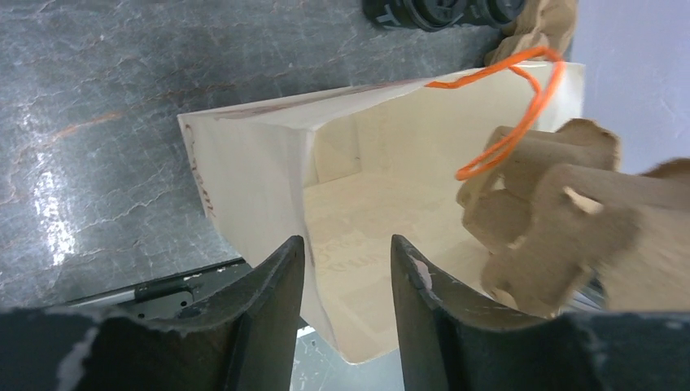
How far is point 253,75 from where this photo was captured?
14.78 inches

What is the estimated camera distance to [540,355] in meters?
0.038

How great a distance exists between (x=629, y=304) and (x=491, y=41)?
23.09 inches

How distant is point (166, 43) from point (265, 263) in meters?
0.309

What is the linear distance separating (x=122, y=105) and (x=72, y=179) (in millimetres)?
78

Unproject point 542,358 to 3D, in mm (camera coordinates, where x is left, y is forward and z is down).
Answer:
(-21, 38, 18)

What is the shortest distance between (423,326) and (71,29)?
1.189 feet

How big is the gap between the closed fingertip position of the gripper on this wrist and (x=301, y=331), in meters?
0.370

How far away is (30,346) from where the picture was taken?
32mm

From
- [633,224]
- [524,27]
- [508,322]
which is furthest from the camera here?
[524,27]

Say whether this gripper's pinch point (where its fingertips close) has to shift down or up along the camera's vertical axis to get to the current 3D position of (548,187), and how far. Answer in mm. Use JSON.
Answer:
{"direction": "up", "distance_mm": 22}

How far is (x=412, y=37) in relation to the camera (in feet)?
1.591

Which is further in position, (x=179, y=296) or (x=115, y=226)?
(x=179, y=296)

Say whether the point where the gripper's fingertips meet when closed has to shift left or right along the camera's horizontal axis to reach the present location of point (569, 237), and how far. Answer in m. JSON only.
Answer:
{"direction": "right", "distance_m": 0.069}

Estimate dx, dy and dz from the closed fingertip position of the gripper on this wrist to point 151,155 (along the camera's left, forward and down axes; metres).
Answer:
(0.190, 0.188, -0.058)

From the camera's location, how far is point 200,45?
0.342 m

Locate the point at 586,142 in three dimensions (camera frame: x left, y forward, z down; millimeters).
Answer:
(-122, 180, -28)

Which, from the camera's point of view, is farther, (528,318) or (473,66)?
(473,66)

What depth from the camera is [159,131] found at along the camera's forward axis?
1.105 ft

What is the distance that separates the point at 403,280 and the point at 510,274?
4.5 centimetres

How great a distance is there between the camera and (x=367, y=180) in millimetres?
427

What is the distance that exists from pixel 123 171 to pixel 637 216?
0.373m

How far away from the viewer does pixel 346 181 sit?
0.440 meters

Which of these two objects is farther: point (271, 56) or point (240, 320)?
point (271, 56)

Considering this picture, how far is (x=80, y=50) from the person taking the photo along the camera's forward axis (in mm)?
292

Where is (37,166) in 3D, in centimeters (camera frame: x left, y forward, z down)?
(26.2, 29.2, -2.5)

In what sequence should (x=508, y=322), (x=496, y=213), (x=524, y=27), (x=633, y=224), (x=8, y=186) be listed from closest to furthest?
(x=508, y=322) < (x=633, y=224) < (x=496, y=213) < (x=8, y=186) < (x=524, y=27)
